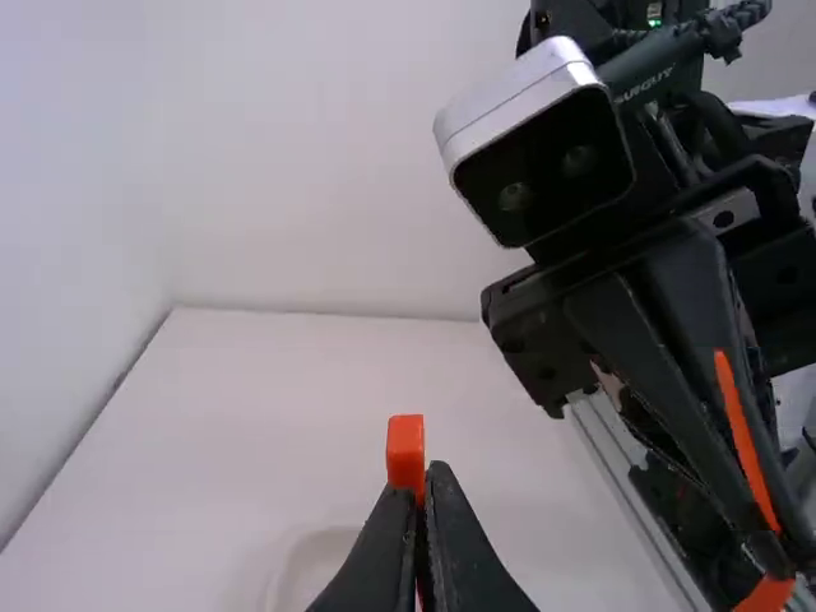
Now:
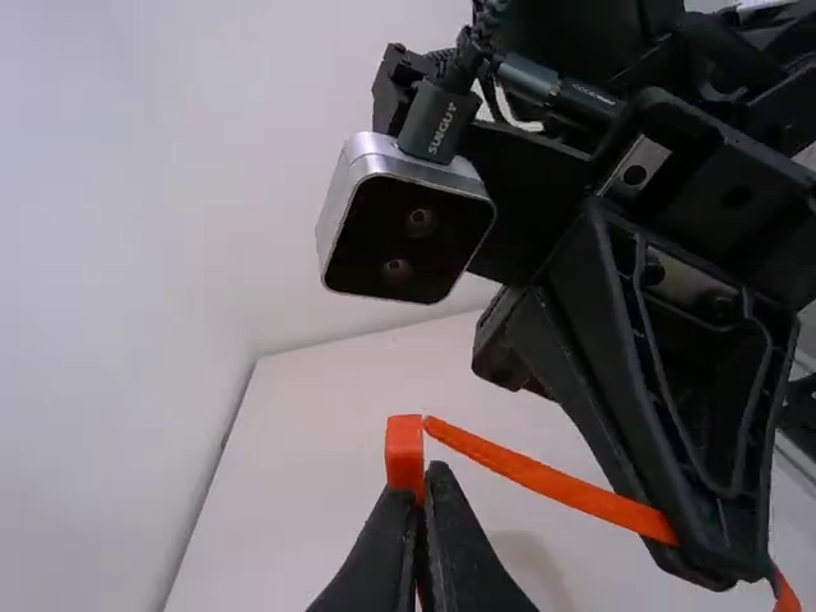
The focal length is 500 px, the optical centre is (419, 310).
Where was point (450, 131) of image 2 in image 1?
moved
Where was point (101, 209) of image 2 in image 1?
[58, 109]
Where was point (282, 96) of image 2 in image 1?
[279, 58]
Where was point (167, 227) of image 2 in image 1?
[121, 148]
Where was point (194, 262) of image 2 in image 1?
[138, 191]
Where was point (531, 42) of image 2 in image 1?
moved
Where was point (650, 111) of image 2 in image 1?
moved
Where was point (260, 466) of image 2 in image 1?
[154, 414]
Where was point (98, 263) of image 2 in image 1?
[41, 163]
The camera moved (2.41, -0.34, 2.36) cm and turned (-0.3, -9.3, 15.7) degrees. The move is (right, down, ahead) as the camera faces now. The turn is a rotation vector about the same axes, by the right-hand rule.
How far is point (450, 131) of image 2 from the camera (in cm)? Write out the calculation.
Same point in image 1: it moved, so can't triangulate
Depth by eye: about 12.4 cm
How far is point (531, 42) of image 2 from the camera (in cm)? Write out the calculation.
Same point in image 1: it moved, so can't triangulate
Depth by eye: about 17.5 cm
